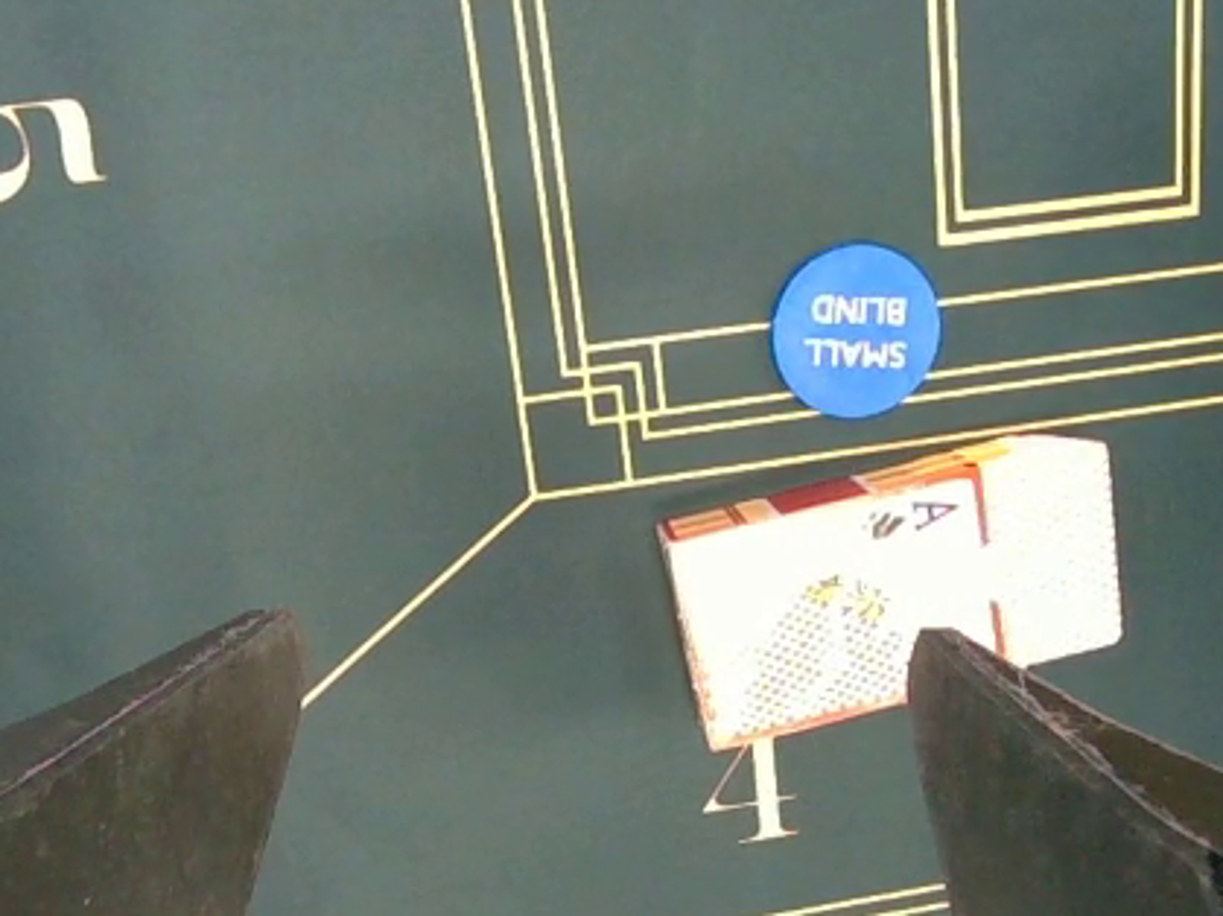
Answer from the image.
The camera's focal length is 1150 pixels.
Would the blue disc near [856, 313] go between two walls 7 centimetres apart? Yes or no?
yes

